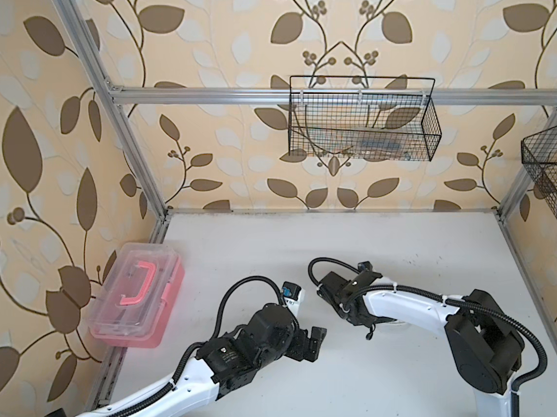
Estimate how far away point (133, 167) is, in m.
1.095
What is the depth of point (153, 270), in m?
0.933
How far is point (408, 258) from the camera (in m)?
1.104
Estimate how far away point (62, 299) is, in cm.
80.1
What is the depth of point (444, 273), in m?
1.069
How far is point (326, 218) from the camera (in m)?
1.225
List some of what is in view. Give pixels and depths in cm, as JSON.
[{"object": "pink clear plastic box", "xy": [137, 306], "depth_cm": 88.3}]
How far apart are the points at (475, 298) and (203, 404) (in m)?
0.436
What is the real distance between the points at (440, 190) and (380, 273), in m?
0.634
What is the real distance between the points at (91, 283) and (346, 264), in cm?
63.5
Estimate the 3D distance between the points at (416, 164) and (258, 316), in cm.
77.5
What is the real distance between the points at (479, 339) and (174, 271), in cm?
77.9
